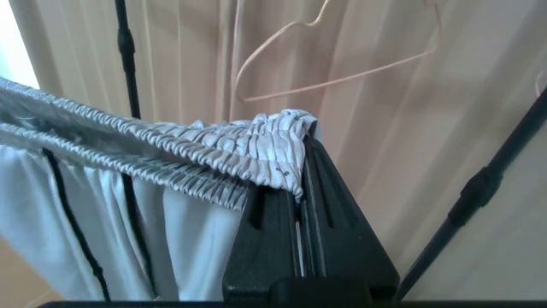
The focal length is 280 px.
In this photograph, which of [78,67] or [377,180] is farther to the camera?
[78,67]

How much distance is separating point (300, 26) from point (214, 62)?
0.28 metres

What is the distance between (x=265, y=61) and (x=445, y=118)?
45.2 cm

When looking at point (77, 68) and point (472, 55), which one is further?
point (77, 68)

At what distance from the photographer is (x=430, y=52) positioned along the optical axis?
56.3 centimetres

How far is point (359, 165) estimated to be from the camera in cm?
75.9

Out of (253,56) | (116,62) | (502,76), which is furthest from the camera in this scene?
(116,62)

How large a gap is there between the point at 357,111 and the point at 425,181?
0.836ft

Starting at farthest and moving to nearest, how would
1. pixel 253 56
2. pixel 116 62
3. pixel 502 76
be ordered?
pixel 116 62 > pixel 253 56 > pixel 502 76

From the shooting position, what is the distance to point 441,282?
0.86 m

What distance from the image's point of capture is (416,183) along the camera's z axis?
2.369 feet

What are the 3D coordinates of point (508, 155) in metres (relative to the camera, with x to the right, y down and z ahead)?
(0.282, 0.002, 0.323)

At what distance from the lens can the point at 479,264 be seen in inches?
30.30

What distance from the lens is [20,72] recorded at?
119.0cm

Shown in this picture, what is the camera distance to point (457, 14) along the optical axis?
523mm

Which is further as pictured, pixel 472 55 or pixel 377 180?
pixel 377 180

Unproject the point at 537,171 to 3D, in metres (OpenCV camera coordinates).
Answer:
(0.587, 0.040, 0.600)

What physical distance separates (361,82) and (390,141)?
0.549 ft

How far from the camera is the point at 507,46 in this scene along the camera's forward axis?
0.52 m

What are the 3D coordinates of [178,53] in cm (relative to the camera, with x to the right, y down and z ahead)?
(-26.0, -28.3, 78.1)

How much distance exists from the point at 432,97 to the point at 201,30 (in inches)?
23.62

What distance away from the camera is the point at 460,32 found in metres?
0.53

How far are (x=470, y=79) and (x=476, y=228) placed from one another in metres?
0.40
